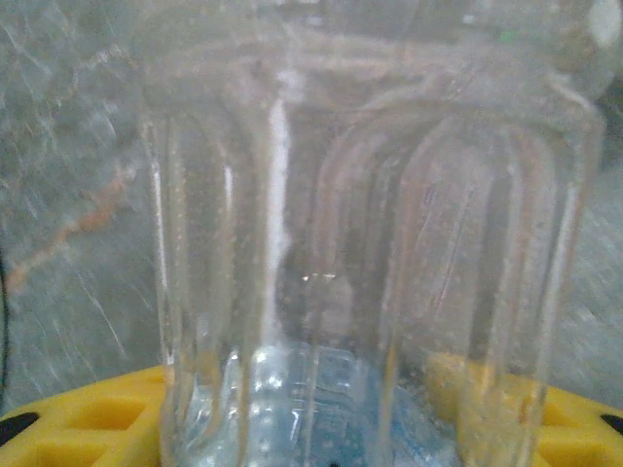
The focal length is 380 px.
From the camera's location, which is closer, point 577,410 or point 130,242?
point 577,410

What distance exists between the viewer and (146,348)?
0.402 ft

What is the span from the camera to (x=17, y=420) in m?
0.061

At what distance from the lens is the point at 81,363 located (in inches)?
5.12

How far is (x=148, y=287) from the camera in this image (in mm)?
121

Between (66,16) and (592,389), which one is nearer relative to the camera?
(592,389)

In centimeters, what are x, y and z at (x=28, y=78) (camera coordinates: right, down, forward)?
(-9.8, -5.2, 12.9)

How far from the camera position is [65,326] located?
13.1 centimetres

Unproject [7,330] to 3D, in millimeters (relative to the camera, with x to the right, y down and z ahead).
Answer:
(-113, 37, 138)

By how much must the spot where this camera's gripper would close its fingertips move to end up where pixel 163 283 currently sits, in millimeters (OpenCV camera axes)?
(-49, -18, 27)

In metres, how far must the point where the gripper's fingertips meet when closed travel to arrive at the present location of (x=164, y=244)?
0.063

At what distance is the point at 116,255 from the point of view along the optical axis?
0.405 ft

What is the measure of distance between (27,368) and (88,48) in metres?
0.114

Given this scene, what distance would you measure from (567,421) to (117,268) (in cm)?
12.4

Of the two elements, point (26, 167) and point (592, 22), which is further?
point (26, 167)

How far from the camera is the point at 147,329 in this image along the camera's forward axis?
12.2cm

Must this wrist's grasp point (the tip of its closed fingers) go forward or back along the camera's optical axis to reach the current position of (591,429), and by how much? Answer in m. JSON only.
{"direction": "back", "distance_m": 0.034}

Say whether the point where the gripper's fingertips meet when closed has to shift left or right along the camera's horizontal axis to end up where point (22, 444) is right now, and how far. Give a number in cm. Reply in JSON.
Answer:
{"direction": "left", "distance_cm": 4.3}

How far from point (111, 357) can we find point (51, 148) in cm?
7.4

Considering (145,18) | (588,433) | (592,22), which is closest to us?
(588,433)

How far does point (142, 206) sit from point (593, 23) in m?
0.129

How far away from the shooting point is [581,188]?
0.091 m

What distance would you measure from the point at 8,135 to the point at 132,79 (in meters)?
0.055

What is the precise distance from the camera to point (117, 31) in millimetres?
119

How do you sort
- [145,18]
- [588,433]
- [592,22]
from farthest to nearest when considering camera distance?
[145,18]
[592,22]
[588,433]

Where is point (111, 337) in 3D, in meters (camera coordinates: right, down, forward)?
(-0.068, 0.036, 0.126)

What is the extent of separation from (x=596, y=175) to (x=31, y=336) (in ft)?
0.594
